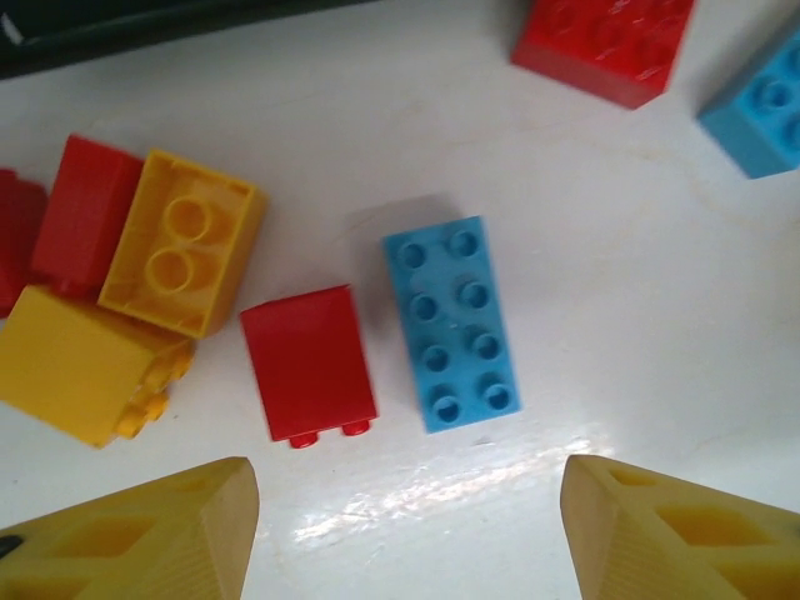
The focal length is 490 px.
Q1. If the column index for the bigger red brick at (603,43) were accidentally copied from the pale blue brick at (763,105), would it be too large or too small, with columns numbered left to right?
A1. too large

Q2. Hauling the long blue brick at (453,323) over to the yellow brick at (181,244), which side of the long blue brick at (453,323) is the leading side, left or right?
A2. left

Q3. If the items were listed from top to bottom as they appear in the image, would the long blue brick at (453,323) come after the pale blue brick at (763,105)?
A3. yes

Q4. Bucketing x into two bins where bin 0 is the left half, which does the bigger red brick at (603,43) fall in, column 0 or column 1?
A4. column 1

